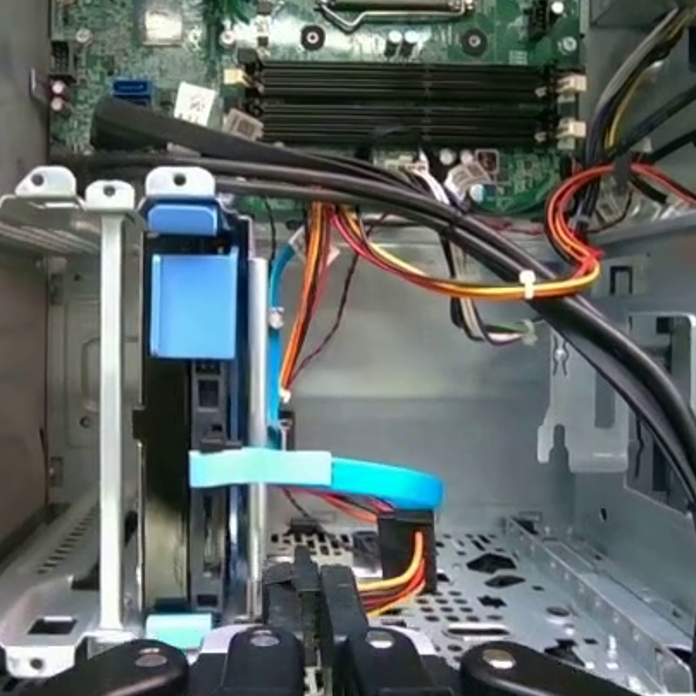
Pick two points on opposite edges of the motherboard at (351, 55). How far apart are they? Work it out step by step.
Physical size ≈ 24.2 cm
Endpoints: (53, 52), (580, 58)
Size in pixels = sqrt((580 - 53)^2 + (58 - 52)^2) = 527 px
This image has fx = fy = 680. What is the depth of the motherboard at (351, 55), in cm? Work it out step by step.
Depth = focal length * physical size / size in pixels = 680 * 24.2 / 527 = 31.2 cm
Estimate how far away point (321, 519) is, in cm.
32.4
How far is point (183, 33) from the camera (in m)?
0.311
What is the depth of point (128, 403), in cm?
18.1
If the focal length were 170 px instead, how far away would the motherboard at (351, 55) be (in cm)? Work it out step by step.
Depth = focal length * physical size / size in pixels = 170 * 24.2 / 527 = 7.8 cm
